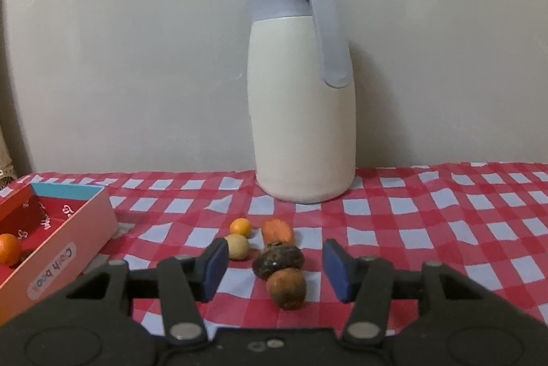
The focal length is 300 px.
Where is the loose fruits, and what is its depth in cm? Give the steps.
Location: (280, 263)
Endpoints: (252, 268), (301, 252)
Size in the image = √((301 − 252)² + (268 − 252)²) = 52 px
Physical size ≈ 4.1 cm
Depth = focal length × physical size ÷ size in the image = 300 × 4.1 ÷ 52 = 23.7 cm
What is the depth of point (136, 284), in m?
0.084
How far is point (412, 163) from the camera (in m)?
0.460
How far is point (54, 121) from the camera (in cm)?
53.0
